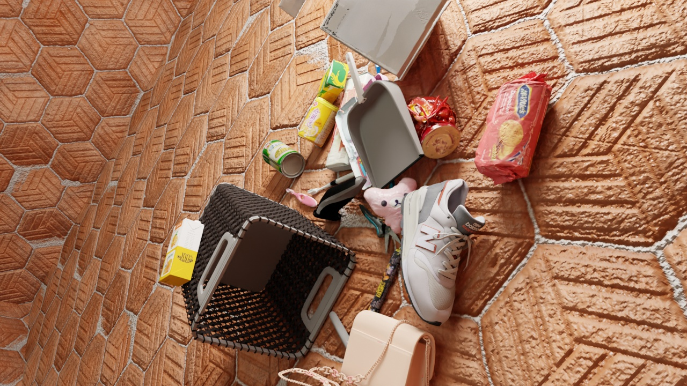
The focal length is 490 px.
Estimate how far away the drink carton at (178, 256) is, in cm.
95.4
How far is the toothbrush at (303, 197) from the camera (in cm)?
115.9
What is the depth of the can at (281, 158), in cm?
123.1
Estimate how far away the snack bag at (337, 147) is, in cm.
109.2
